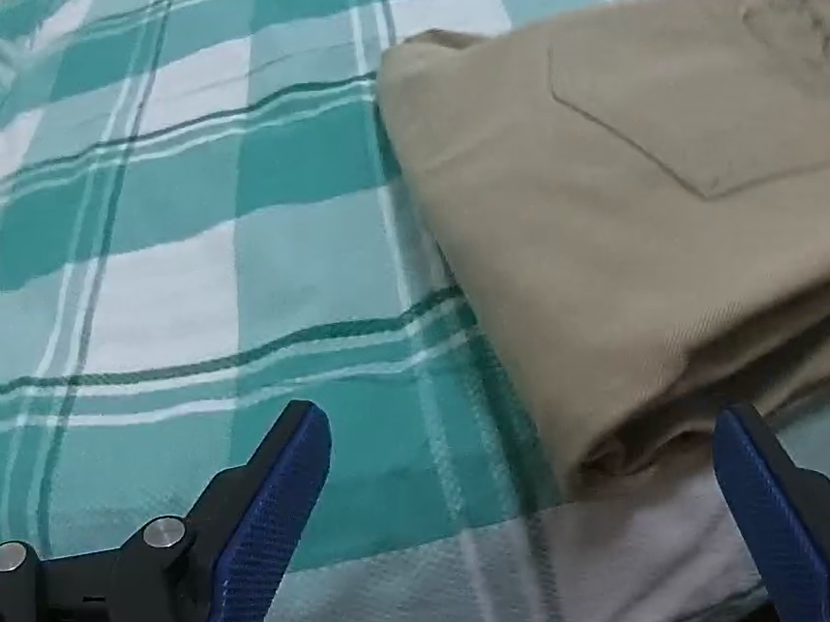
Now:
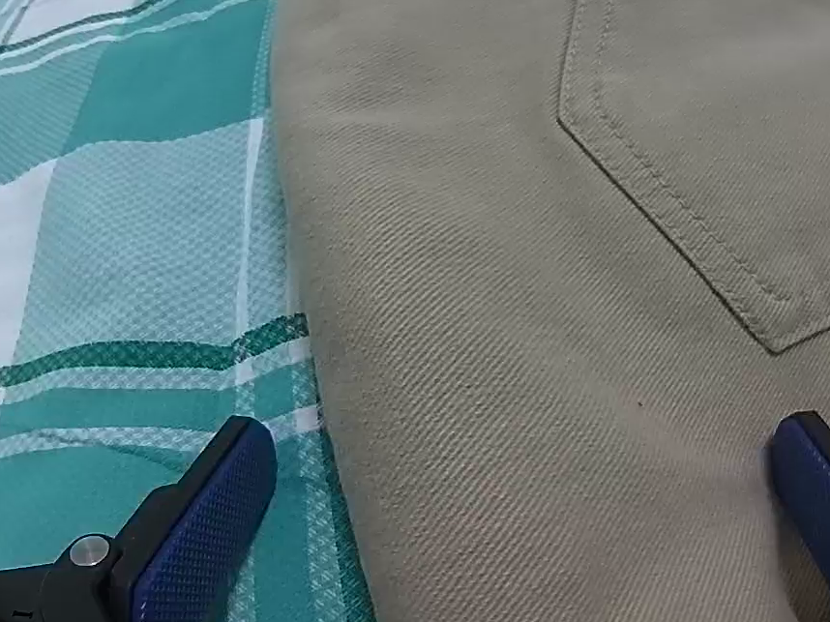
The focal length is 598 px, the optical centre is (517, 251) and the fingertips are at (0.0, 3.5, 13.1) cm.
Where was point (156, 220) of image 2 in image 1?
[328, 253]
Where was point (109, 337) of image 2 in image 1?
[315, 323]
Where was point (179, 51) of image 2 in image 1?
[303, 140]
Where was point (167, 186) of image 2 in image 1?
[329, 231]
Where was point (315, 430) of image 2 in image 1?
[465, 343]
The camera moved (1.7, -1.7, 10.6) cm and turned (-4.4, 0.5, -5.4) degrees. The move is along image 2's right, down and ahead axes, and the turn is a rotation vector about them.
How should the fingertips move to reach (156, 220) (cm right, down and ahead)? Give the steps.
In image 1: (328, 253)
Lens distortion: too large to triangulate
Estimated depth ≈ 14.3 cm
Right of the camera ≈ -10.0 cm
Down from the camera ≈ -0.9 cm
From the fingertips = (right, down, depth) − fingertips = (-10.0, -0.9, 14.3) − (0.0, 3.5, 13.1) = (-10.0, -4.4, 1.2) cm
Would the fingertips close on that exact spot? no
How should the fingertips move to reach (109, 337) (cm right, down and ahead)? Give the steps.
In image 1: (315, 323)
Lens distortion: too large to triangulate
Estimated depth ≈ 12.0 cm
Right of the camera ≈ -9.9 cm
Down from the camera ≈ 2.1 cm
From the fingertips = (right, down, depth) − fingertips = (-9.9, 2.1, 12.0) − (0.0, 3.5, 13.1) = (-9.9, -1.4, -1.1) cm
Would the fingertips close on that exact spot? no
